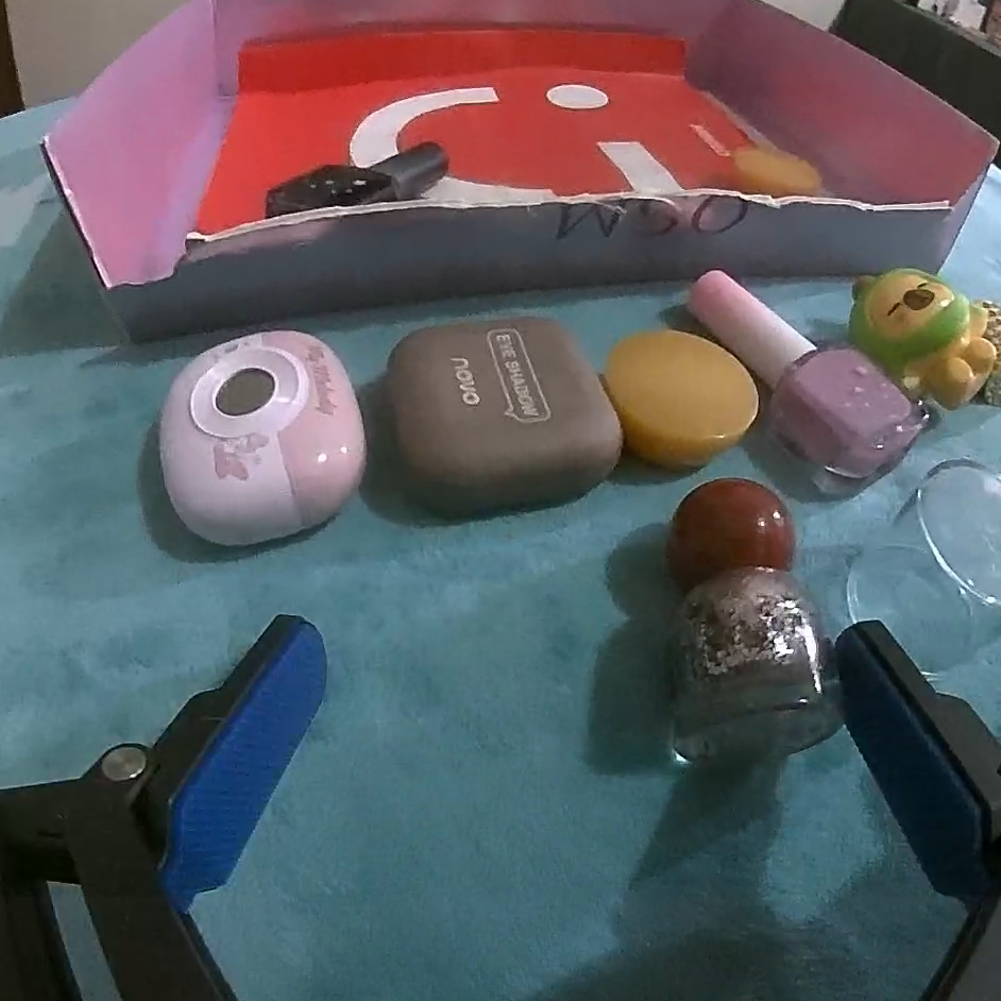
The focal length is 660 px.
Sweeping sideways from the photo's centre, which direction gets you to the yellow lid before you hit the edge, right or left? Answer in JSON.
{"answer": "right"}
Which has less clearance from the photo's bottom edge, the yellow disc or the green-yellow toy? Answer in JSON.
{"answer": "the green-yellow toy"}
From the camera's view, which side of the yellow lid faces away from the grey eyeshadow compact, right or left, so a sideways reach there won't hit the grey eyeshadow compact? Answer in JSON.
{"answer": "right"}
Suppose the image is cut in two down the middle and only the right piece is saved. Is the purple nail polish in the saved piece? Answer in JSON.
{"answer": "yes"}
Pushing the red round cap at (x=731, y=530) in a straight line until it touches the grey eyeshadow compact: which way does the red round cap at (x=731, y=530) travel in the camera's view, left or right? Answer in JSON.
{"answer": "left"}
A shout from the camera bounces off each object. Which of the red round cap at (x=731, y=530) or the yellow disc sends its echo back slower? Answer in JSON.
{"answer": "the yellow disc"}
